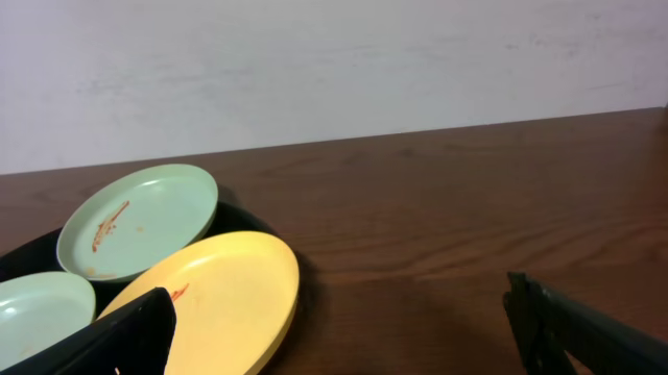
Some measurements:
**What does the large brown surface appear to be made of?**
Wood or wood-look laminate

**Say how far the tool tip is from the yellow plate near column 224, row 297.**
9.4 inches away.

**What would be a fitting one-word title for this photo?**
Dishes

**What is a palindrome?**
A palindrome is a word or phrase that reads the same forwards and backwards.

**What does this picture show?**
Pale green and yellow dishes with reddish smears sit at the left of a dark brown wood-grain surface, with a plain pale wall behind and black gripper fingers at the lower edges.

